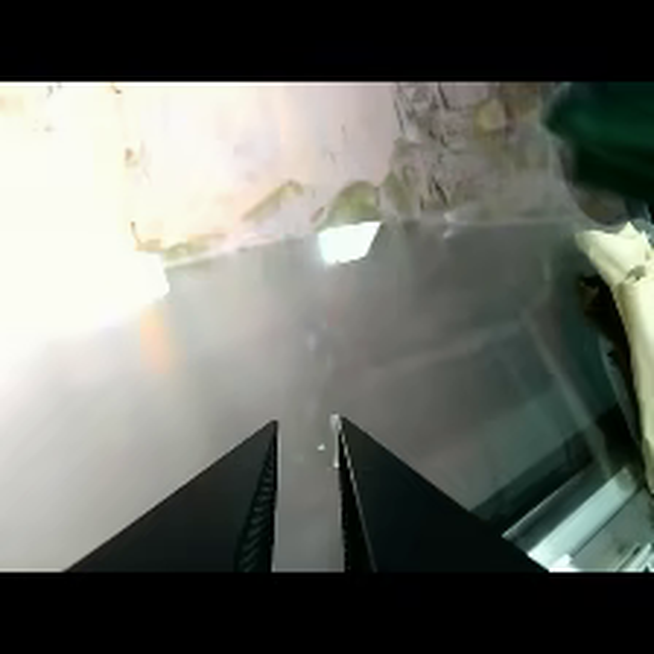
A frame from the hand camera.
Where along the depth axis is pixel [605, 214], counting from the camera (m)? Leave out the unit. 1.010
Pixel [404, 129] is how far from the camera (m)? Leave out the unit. 0.730
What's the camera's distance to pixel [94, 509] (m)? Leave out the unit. 0.446
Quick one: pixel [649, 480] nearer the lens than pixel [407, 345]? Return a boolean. false
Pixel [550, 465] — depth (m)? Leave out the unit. 0.803
